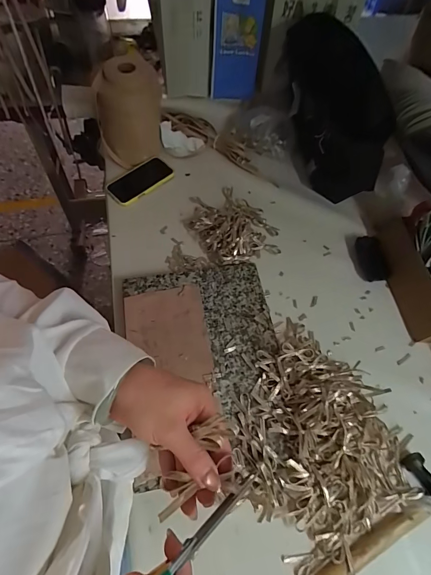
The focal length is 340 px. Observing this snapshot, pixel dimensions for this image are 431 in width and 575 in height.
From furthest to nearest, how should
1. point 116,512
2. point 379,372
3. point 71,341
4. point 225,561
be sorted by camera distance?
point 379,372 → point 225,561 → point 116,512 → point 71,341

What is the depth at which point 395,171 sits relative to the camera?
29.66 inches

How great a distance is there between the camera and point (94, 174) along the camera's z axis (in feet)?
6.396

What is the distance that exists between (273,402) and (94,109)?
84.2 cm

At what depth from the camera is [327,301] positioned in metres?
0.710

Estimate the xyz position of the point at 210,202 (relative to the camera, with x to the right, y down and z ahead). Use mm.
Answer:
(-13, -214, 856)

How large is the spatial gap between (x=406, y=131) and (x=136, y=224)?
0.711 m

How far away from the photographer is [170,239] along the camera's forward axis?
784mm

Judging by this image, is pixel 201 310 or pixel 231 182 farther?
pixel 231 182

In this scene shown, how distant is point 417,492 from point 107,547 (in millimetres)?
466

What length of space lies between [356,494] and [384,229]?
1.719ft

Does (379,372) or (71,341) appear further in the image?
(379,372)

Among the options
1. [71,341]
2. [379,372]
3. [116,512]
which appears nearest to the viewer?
[71,341]

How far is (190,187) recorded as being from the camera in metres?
0.870

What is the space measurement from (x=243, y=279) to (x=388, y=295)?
309mm

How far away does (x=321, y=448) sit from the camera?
53.5 centimetres

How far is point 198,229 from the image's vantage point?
0.777 meters

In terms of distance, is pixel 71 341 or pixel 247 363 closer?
pixel 71 341

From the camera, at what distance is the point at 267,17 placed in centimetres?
72.2

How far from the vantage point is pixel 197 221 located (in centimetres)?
78.4

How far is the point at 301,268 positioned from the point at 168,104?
1.949ft

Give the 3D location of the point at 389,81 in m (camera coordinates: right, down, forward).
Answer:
(0.447, -0.531, 0.875)

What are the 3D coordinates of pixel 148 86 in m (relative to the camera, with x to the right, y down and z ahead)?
(-0.157, -0.468, 0.790)
